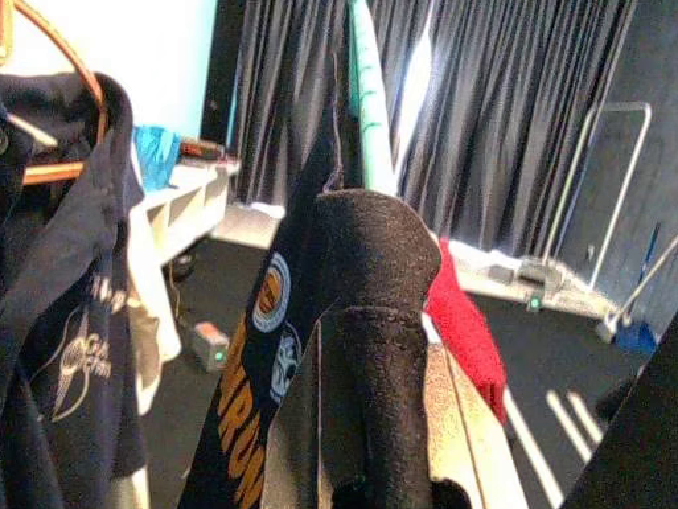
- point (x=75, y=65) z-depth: 34 cm
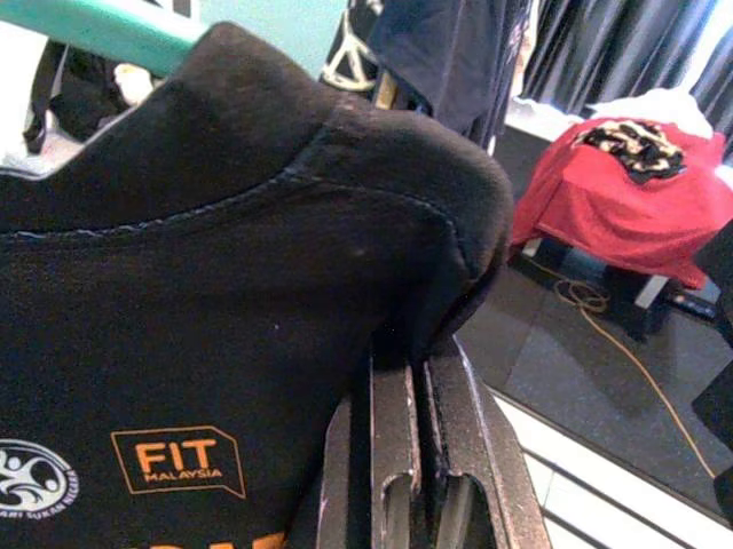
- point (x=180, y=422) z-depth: 10 cm
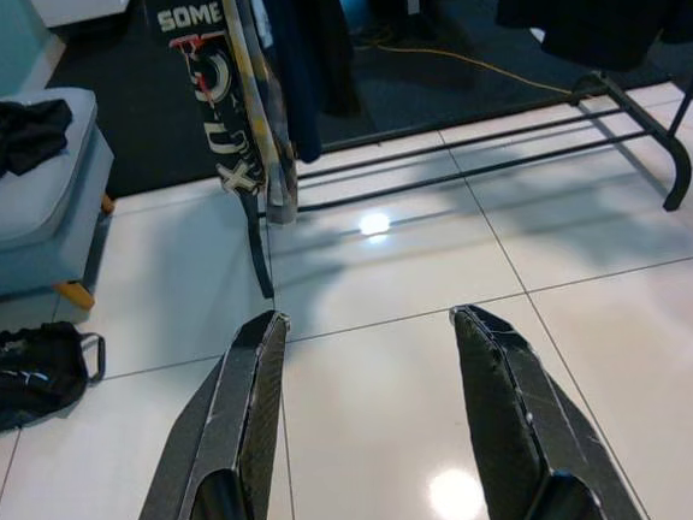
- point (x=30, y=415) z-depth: 95 cm
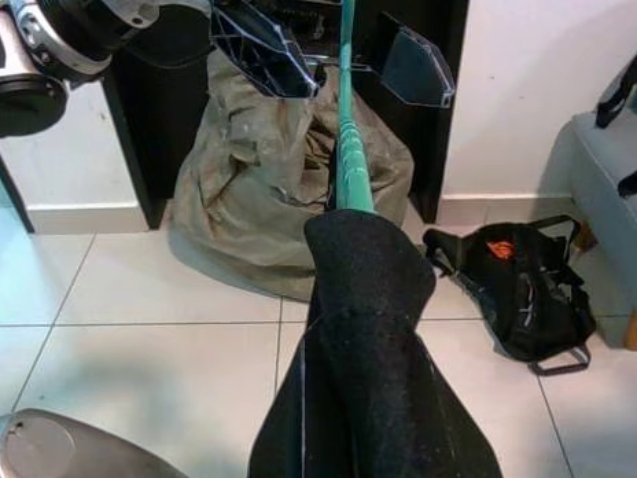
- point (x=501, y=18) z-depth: 104 cm
